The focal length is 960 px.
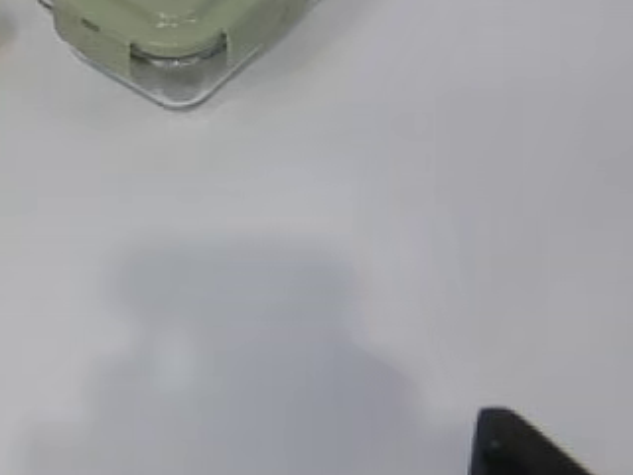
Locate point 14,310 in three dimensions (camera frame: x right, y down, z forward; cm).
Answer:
(-12.5, 3.0, 39.3)

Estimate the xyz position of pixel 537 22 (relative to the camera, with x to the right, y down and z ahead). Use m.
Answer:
(0.112, -0.110, 0.514)

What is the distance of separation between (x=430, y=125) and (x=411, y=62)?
0.143 ft

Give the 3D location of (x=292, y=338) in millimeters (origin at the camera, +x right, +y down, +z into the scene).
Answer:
(-10, 41, 392)

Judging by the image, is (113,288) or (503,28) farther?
(503,28)

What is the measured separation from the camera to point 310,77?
0.48 meters

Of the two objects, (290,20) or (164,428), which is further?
(290,20)

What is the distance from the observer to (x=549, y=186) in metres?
0.45

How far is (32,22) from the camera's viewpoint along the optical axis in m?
0.50

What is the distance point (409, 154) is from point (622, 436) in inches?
6.16

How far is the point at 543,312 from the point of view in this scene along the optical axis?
0.41 m

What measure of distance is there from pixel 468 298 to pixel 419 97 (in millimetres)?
118

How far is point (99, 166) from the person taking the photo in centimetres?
44.2

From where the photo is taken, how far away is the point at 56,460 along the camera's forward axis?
0.35 metres

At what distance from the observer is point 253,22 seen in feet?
1.44

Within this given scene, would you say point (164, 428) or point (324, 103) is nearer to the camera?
point (164, 428)

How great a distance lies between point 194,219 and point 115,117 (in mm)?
75

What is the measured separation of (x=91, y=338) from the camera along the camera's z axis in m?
0.39

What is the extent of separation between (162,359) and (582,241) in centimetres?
18.7

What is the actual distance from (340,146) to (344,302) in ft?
0.29

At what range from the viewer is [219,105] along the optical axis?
0.47 metres
